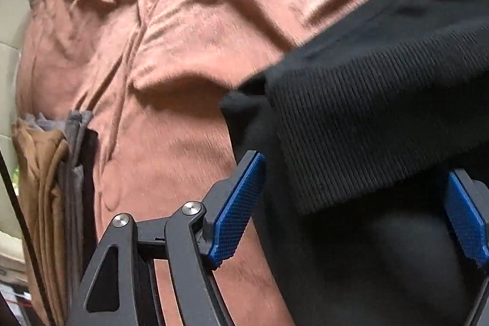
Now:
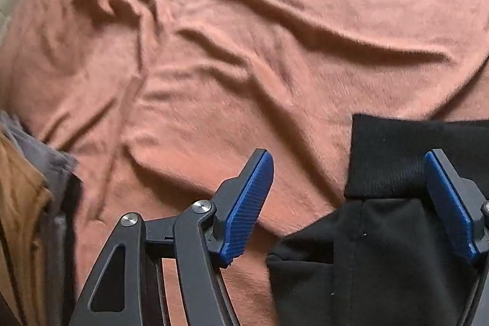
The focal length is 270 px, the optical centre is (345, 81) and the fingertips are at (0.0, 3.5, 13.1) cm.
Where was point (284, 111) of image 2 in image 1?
out of view
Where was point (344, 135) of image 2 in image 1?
out of view
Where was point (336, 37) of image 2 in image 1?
out of view
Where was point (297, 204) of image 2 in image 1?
[257, 57]
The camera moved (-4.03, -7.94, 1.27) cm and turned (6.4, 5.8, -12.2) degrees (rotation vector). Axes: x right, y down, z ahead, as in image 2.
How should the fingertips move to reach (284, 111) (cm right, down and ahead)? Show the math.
Match in image 1: out of view, so can't triangulate
Depth by eye ≈ 17.6 cm
Right of the camera = (x - centre x) × depth / focal length = (284 - 345) × 17.6 / 270 = -4.0 cm
Down from the camera = (y - centre y) × depth / focal length = (111 - 81) × 17.6 / 270 = 2.0 cm
Offset = (right, down, depth) - fingertips = (-4.0, 2.0, 17.6) - (0.0, 3.5, 13.1) = (-4.0, -1.5, 4.5) cm
If I closed now, would that point be between the fingertips? no
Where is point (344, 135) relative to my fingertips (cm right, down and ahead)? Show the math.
Match in image 1: out of view, so can't triangulate
Depth by eye ≈ 17.0 cm
Right of the camera = (x - centre x) × depth / focal length = (344 - 345) × 17.0 / 270 = -0.1 cm
Down from the camera = (y - centre y) × depth / focal length = (135 - 81) × 17.0 / 270 = 3.4 cm
Offset = (right, down, depth) - fingertips = (-0.1, 3.4, 17.0) - (0.0, 3.5, 13.1) = (-0.1, -0.1, 3.9) cm
If I closed now, would that point be between the fingertips? no
